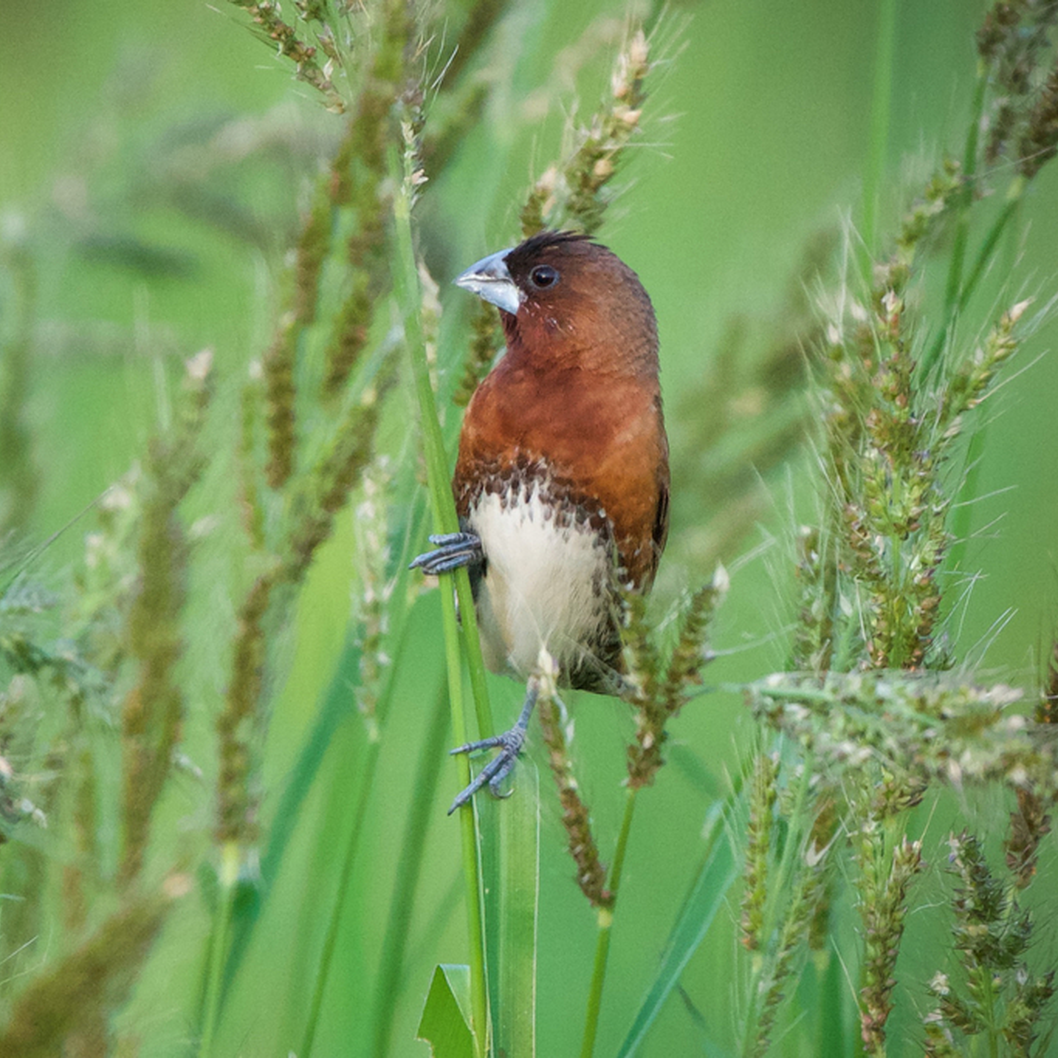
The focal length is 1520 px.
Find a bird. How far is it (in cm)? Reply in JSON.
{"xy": [559, 470], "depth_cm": 28.2}
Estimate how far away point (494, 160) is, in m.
0.28
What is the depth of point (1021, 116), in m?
0.26
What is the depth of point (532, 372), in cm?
29.0
